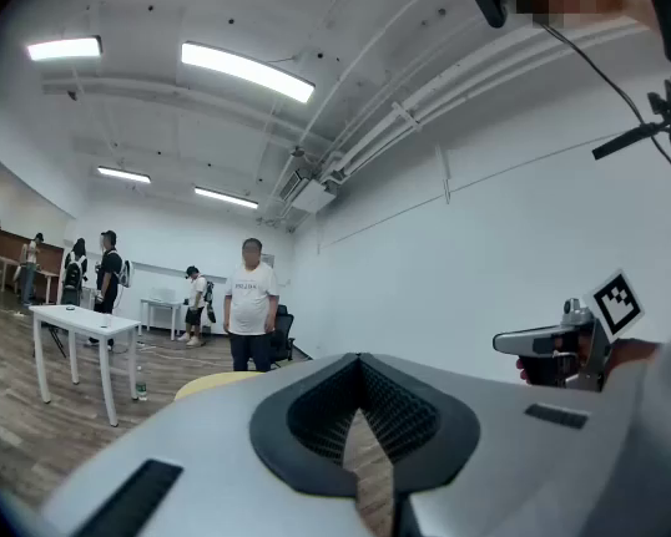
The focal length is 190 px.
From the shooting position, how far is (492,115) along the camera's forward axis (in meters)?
1.040

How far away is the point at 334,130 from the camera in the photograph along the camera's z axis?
2.371 meters

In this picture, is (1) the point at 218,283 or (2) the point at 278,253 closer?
(1) the point at 218,283

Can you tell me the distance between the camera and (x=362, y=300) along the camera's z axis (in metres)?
2.320

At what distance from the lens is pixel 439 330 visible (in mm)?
1389

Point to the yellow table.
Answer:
(221, 380)

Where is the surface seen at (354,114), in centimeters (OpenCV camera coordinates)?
(21.1, -206.2, 207.4)

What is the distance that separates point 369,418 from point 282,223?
17.174 feet

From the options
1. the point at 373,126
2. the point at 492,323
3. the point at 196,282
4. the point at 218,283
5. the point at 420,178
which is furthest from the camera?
the point at 218,283

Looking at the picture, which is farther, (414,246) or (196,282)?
(196,282)

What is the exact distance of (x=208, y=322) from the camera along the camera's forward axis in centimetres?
395.9

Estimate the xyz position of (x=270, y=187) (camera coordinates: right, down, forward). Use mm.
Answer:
(-1417, -1714, 3771)

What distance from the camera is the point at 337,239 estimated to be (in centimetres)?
309.8

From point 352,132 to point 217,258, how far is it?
3982 millimetres

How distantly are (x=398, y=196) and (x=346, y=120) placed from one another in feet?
4.135

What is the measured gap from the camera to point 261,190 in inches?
145.35

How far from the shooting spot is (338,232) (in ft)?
10.139

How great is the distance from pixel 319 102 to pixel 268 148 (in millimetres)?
1182
